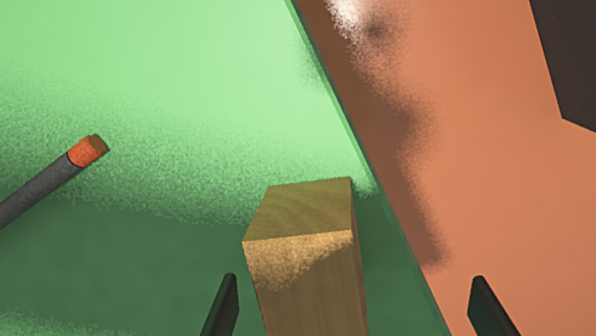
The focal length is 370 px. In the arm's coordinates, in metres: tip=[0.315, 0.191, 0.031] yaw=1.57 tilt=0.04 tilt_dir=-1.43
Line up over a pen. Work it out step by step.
Pen: at (43, 183)
Going straight down, the gripper lands at: (350, 234)
Gap right in the picture ~ -0.133 m
Gap up in the picture ~ 0.027 m
Picture right, in the arm's axes = (cos(yaw), sin(yaw)) = (cos(1.57), sin(1.57)) = (0.001, 1.000)
Picture up, in the arm's axes = (-sin(yaw), cos(yaw)) = (-1.000, 0.001)
Move = gap right * picture right + gap up * picture up = -0.133 * (0.001, 1.000) + 0.027 * (-1.000, 0.001) = (-0.027, -0.133) m
Goal = tip + move = (0.315, 0.191) + (-0.027, -0.133) = (0.288, 0.058) m
Distance to move = sqrt((-0.027)**2 + (-0.133)**2) = 0.136 m
Lined up before the move (within 0.02 m)? 0.136 >= 0.02, so no
